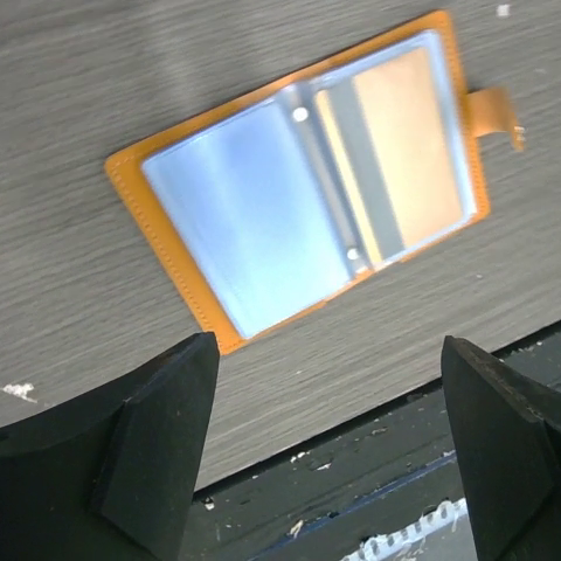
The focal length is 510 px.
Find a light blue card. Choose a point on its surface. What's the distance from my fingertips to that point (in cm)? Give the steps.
Where the fingertips would meet: at (325, 344), depth ~ 14.9 cm
Light blue card: at (244, 222), depth ~ 21.8 cm
Ahead = object depth - fingertip depth = 21.8 - 14.9 = 6.9 cm
Right of the fingertips ~ -3.6 cm
Down from the fingertips ~ -4.4 cm
Total distance = sqrt(ahead**2 + right**2 + down**2) = sqrt(6.9**2 + (-3.6)**2 + (-4.4)**2) = 8.9 cm
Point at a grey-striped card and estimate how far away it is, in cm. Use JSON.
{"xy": [396, 158], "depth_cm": 23.0}
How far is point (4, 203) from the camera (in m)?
0.190
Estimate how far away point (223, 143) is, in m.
0.203
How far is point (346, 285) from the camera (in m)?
0.254
